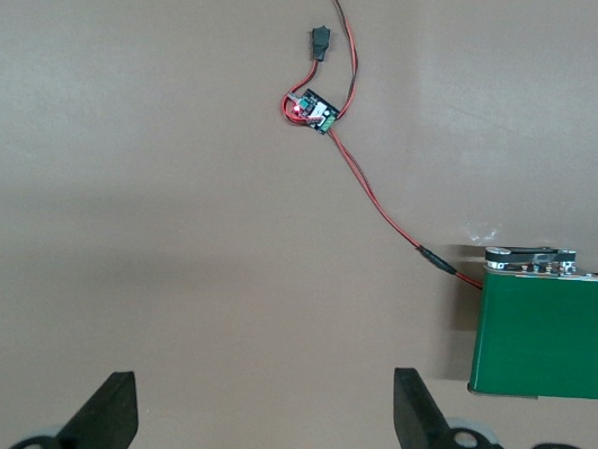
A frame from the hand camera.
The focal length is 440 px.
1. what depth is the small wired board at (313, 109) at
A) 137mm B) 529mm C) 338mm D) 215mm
B
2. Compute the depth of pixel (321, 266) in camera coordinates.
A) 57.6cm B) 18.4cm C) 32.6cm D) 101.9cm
A
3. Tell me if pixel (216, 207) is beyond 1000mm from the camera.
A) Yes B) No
B
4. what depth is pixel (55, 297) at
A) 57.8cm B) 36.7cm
A
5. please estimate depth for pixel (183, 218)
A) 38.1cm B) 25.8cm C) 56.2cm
C
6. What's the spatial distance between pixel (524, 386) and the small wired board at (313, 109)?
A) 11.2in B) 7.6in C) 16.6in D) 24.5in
C
